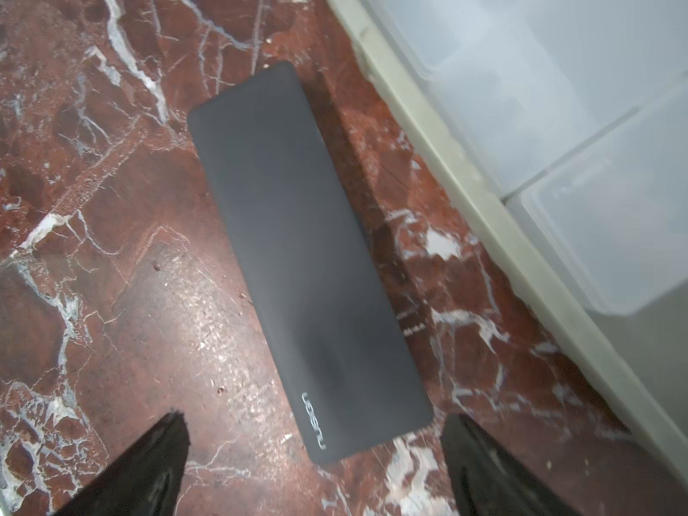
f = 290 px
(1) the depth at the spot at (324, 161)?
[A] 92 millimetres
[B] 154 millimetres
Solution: B
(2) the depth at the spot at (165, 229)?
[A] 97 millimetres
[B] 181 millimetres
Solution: B
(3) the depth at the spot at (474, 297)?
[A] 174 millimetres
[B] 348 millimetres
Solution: A
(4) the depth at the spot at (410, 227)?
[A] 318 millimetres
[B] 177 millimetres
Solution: B
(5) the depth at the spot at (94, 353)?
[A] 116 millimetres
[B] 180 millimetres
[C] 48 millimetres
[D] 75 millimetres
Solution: B
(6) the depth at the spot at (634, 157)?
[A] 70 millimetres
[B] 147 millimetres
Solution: B
